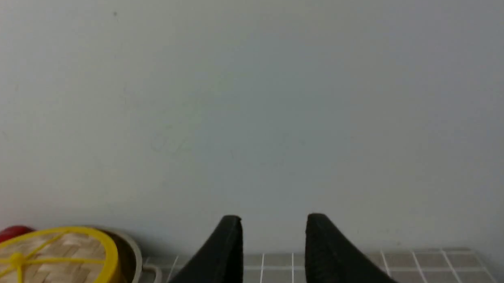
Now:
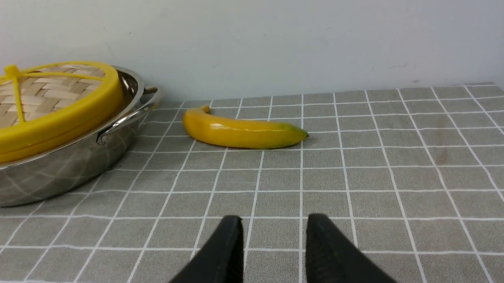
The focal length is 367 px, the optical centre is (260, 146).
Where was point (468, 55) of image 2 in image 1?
[445, 226]
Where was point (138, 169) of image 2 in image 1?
out of view
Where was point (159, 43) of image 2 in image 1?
[158, 204]
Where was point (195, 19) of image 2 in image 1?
[194, 186]
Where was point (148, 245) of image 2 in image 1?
out of view
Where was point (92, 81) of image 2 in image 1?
[93, 266]
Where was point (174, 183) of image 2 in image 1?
out of view
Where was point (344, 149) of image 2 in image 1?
out of view
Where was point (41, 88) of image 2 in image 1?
[44, 280]
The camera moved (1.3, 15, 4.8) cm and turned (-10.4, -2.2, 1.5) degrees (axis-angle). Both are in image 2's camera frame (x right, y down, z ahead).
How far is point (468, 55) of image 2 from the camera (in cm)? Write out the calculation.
Match in image 1: (445, 226)
Lens distortion: small
With the camera's turn undone = (445, 226) rotated by (10.4, 2.2, -1.5) degrees = (460, 154)
Disparity in y = 154 - 55 = 99 px
Pixels from centre = 154 - 146 = 8 px
Depth = (focal length * move down - pixels from centre * move ahead) / disparity = (367 * 15 - 8 * 4.8) / 99 = (5505 - 38.4) / 99 = 5466.6 / 99 = 55.2 cm
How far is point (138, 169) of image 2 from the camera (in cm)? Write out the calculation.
Match in image 1: out of view, so can't triangulate
Depth: about 46.2 cm
